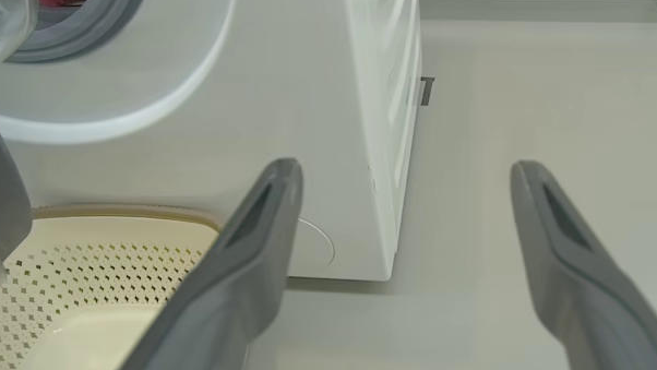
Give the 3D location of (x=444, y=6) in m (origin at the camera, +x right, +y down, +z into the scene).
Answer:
(0.231, -0.361, 1.048)

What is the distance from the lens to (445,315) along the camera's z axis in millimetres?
560

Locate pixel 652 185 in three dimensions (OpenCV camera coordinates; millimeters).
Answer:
(410, 0, 644)

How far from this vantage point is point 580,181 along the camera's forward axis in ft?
2.176

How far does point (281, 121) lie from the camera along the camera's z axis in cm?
43.9

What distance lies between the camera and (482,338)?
20.98 inches

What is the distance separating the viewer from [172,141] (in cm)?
47.6

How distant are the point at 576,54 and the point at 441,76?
24.0cm

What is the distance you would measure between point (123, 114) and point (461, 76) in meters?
0.566

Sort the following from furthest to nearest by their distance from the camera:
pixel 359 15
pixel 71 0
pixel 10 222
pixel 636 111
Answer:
pixel 636 111
pixel 71 0
pixel 359 15
pixel 10 222

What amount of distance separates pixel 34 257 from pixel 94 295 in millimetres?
74

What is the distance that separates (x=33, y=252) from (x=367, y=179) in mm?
349

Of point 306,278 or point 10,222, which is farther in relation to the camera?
point 306,278

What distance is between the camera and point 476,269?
1.952ft

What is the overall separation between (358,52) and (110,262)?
13.99 inches

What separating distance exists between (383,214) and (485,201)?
8.35 inches

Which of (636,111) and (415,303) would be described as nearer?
(415,303)

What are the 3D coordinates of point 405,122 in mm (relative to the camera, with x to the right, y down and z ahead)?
(93, -78, 651)

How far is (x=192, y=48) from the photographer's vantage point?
42.4cm

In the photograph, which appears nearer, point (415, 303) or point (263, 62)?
point (263, 62)

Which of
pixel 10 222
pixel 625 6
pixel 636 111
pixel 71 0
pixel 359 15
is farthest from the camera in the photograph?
pixel 625 6

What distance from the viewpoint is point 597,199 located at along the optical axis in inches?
25.30

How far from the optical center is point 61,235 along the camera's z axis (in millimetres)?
562
